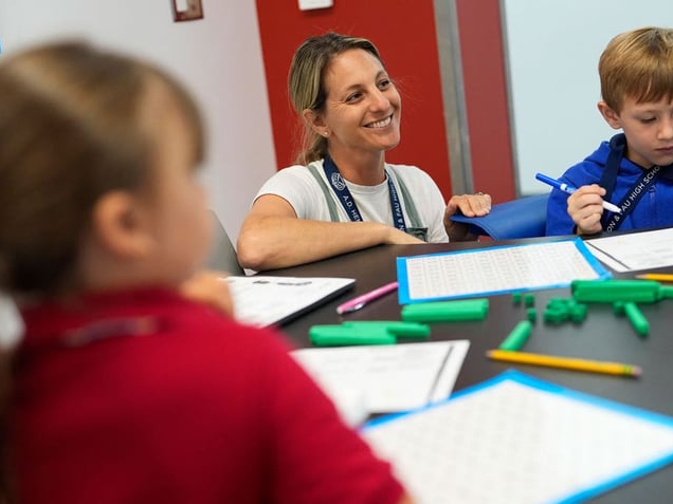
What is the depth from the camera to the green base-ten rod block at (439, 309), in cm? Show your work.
Edge pixels: (400, 315), (488, 309)
True size across the view ≈ 12.8 cm
Size in the image = √((488 − 400)² + (315 − 309)²) = 88 px
Focal length ≈ 850 px
Depth = focal length × true size / size in the image = 850 × 12.8 / 88 = 123.6 cm
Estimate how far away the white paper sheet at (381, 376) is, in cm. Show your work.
Edge pixels: (294, 356), (469, 347)
True size across the view ≈ 21.6 cm
Size in the image = √((469 − 294)² + (356 − 347)²) = 175 px
Depth = focal length × true size / size in the image = 850 × 21.6 / 175 = 104.9 cm
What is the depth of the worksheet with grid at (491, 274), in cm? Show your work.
Edge pixels: (397, 282), (597, 259)
True size across the view ≈ 34.9 cm
Size in the image = √((597 − 397)² + (282 − 259)²) = 201 px
Depth = focal length × true size / size in the image = 850 × 34.9 / 201 = 147.6 cm
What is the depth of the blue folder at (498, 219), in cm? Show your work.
Edge pixels: (450, 219), (547, 201)
True size across the view ≈ 23.0 cm
Size in the image = √((547 − 450)² + (219 − 201)²) = 99 px
Depth = focal length × true size / size in the image = 850 × 23.0 / 99 = 197.5 cm
